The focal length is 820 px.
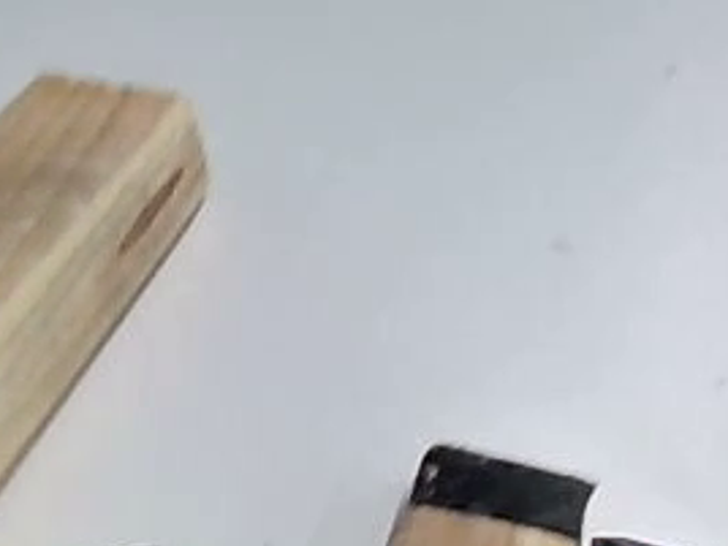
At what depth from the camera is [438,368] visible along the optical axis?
164 millimetres

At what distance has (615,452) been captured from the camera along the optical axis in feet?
0.484

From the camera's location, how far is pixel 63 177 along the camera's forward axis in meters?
0.170

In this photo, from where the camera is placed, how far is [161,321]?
0.577ft

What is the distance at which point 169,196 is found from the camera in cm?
18.9

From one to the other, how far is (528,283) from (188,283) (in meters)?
0.074

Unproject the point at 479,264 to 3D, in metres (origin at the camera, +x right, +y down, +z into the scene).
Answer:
(0.026, -0.002, 0.189)

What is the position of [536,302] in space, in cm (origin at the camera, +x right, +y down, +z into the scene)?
(3.7, 0.6, 17.9)

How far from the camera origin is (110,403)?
0.159 metres

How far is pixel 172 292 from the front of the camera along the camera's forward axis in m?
0.183

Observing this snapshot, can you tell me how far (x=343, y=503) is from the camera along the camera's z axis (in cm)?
13.9

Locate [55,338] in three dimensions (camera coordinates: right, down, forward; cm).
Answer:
(-5.6, 1.2, 15.3)

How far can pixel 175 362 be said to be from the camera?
0.547 feet

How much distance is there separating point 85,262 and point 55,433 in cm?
3.2

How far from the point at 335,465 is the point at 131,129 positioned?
0.276ft
